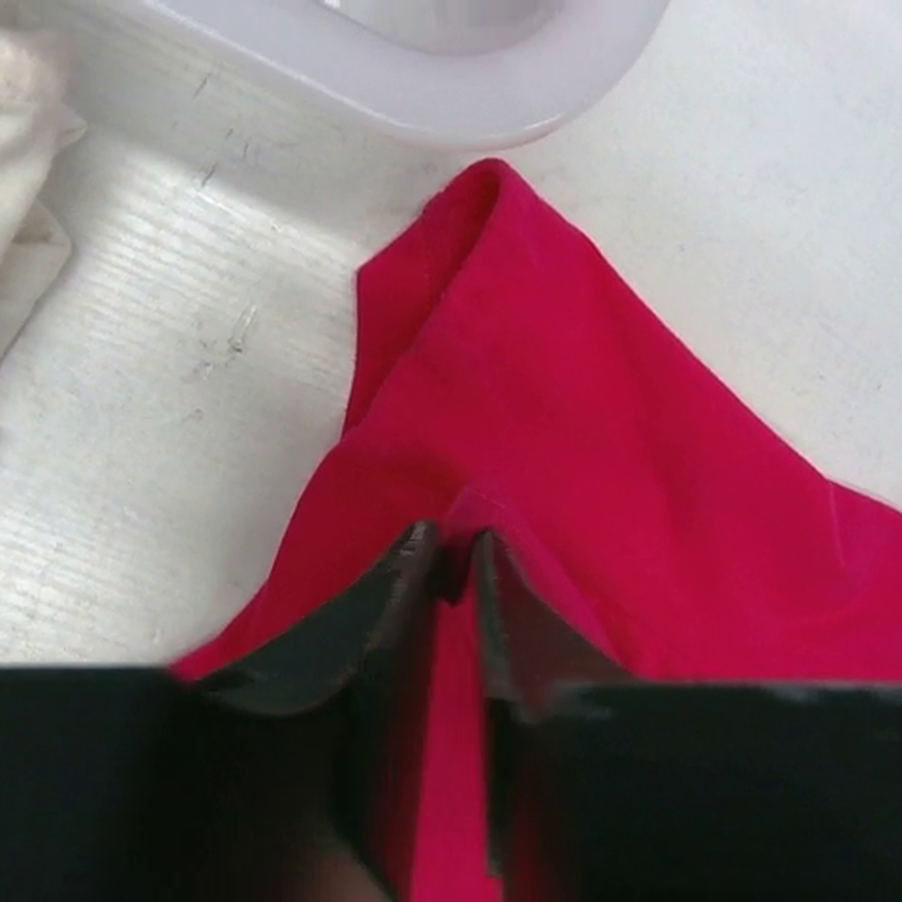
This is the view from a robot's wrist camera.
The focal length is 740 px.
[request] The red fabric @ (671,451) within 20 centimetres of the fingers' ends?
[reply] Yes
